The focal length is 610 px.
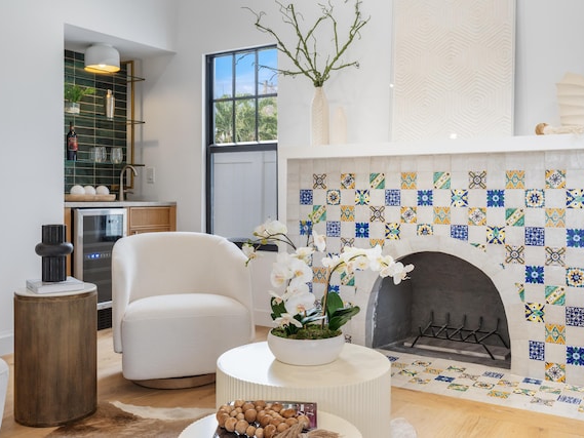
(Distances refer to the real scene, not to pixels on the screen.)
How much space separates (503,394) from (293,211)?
1755mm

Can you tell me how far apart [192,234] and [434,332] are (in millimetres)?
1784

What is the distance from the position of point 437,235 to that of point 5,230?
268cm

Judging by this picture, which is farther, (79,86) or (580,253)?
(79,86)

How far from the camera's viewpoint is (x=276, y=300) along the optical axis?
7.06 ft

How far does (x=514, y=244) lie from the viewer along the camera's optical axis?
133 inches

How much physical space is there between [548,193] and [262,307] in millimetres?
2286

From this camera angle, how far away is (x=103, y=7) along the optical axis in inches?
175

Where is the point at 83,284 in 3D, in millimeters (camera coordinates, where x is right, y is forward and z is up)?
(-939, 2765, -296)

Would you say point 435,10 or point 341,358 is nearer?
point 341,358

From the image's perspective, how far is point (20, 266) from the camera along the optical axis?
3972 millimetres

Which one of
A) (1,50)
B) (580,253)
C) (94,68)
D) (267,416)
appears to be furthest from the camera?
(94,68)

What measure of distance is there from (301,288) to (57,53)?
2985 millimetres

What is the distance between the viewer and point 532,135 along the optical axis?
3267 millimetres

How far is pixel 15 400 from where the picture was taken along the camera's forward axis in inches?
105

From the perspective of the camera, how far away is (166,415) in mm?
2742

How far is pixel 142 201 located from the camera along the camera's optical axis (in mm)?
4992

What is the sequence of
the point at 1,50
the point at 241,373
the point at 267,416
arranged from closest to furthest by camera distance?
the point at 267,416, the point at 241,373, the point at 1,50

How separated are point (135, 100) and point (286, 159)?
1.91m

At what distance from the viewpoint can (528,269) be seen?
11.0ft

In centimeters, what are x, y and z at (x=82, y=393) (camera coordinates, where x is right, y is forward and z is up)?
(-92, 269, -77)

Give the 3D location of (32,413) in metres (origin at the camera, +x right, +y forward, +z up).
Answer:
(-1.10, 2.61, -0.83)
